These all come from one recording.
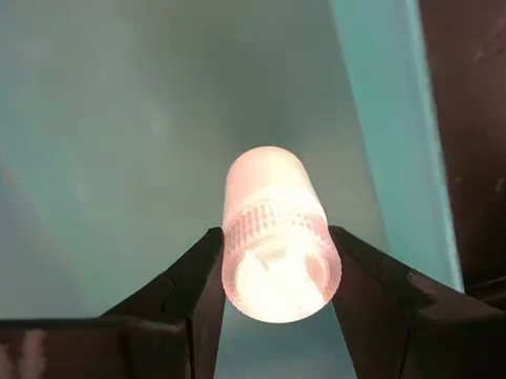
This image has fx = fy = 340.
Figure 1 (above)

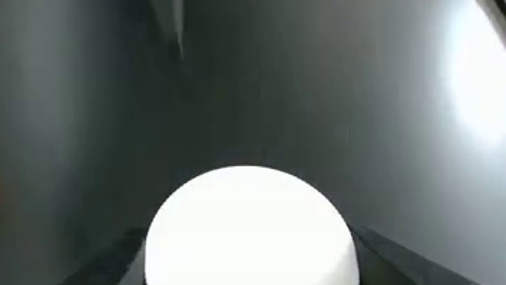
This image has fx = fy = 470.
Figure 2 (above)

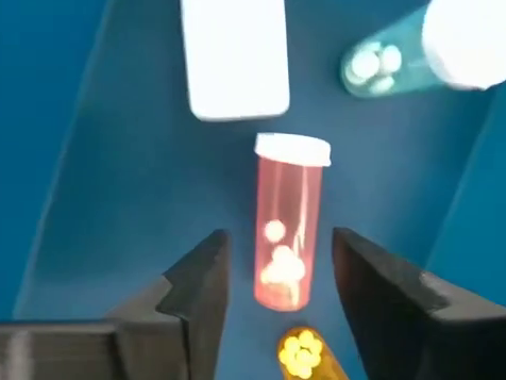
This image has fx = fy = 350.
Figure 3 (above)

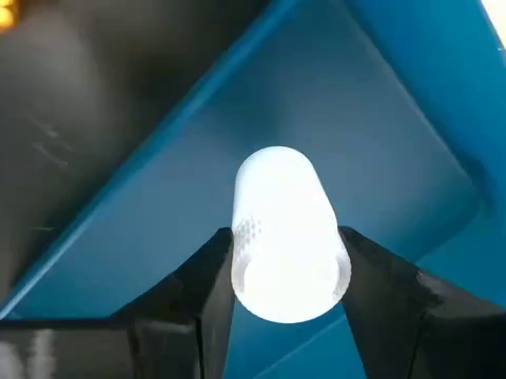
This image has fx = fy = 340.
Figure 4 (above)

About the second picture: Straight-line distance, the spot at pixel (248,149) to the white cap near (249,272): 307 mm.
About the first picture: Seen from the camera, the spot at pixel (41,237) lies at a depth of 189 mm.
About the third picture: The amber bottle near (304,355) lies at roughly 155 mm from the camera.
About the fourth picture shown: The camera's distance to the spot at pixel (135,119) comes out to 154 mm.
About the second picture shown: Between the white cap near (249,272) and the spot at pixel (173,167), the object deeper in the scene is the spot at pixel (173,167).
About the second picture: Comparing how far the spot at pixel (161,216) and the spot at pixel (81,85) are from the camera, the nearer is the spot at pixel (161,216).
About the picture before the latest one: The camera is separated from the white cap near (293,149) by 112 mm.
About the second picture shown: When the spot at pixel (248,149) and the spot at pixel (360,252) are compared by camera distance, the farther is the spot at pixel (248,149).
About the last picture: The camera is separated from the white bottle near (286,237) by 85 mm.
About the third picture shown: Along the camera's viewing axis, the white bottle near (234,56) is 114 mm out.
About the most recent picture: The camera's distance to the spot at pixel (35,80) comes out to 142 mm.
